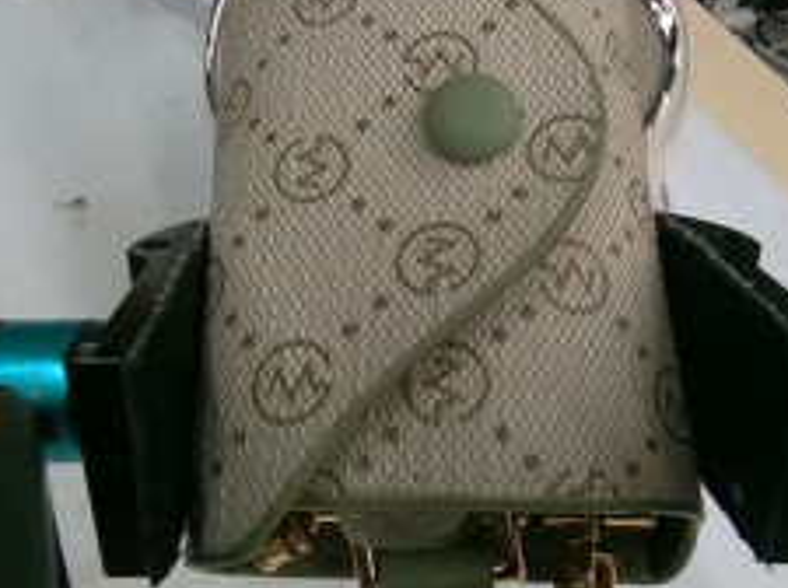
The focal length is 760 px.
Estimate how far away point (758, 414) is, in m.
0.083
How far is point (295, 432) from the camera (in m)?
0.087
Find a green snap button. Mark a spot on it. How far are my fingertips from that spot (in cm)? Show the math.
Where the fingertips would meet: at (433, 358), depth ≈ 11.2 cm
Green snap button: at (471, 113), depth ≈ 9.4 cm
Ahead = object depth − fingertip depth = 9.4 − 11.2 = -1.8 cm
Right of the fingertips ≈ 0.3 cm
Down from the fingertips ≈ -3.1 cm
Distance = √(ahead² + right² + down²) = √((-1.8)² + 0.3² + (-3.1)²) = 3.6 cm
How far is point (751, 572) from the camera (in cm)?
23.6
